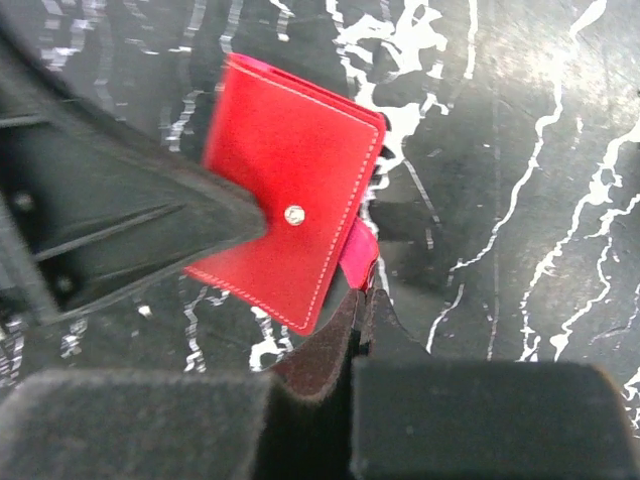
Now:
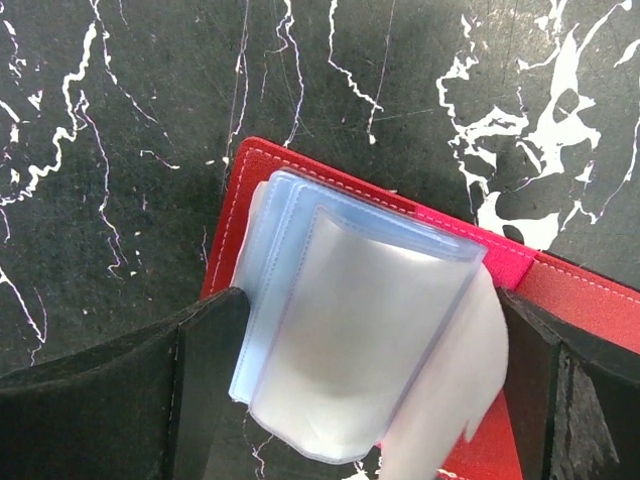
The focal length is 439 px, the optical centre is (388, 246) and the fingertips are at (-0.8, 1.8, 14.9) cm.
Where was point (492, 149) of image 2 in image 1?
[369, 49]
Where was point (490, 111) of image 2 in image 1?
[364, 18]
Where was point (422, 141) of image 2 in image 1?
[318, 40]
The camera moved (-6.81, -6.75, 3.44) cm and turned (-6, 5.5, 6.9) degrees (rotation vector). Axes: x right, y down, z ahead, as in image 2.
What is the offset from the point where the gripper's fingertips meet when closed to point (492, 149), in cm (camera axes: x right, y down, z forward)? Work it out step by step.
Same point in image 1: (369, 49)
Lens distortion: small
Without the rotation = (369, 49) rotated by (6, -5.5, -6.9) degrees = (296, -5)
Parallax in x = 296 - 492 = -196 px
Pixels from centre = 296 - 388 = -92 px
Depth = (focal length * move right - pixels from centre * move ahead) / parallax = (439 * (-6.81) - (-92) * 3.44) / (-196) = (-2989.59 - (-316.48)) / (-196) = -2673.11 / (-196) = 13.6 cm
Right of the camera = (x - centre x) * depth / focal length = (492 - 388) * 13.6 / 439 = 3.2 cm
Down from the camera = (y - centre y) * depth / focal length = (149 - 246) * 13.6 / 439 = -3.0 cm
Offset = (right, down, depth) - fingertips = (3.2, -3.0, 13.6) - (-0.8, 1.8, 14.9) = (4.0, -4.8, -1.3) cm
Would the fingertips close on that exact spot? no
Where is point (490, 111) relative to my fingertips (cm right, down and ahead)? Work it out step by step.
Same point in image 1: (364, 18)
Lens distortion: small
Without the rotation = (364, 18) rotated by (6, -5.5, -6.9) degrees = (286, -40)
Parallax in x = 286 - 490 = -204 px
Pixels from centre = 286 - 388 = -102 px
Depth = (focal length * move right - pixels from centre * move ahead) / parallax = (439 * (-6.81) - (-102) * 3.44) / (-204) = (-2989.59 - (-350.88)) / (-204) = -2638.71 / (-204) = 12.9 cm
Right of the camera = (x - centre x) * depth / focal length = (490 - 388) * 12.9 / 439 = 3.0 cm
Down from the camera = (y - centre y) * depth / focal length = (111 - 246) * 12.9 / 439 = -4.0 cm
Offset = (right, down, depth) - fingertips = (3.0, -4.0, 12.9) - (-0.8, 1.8, 14.9) = (3.8, -5.8, -2.0) cm
Would the fingertips close on that exact spot? no
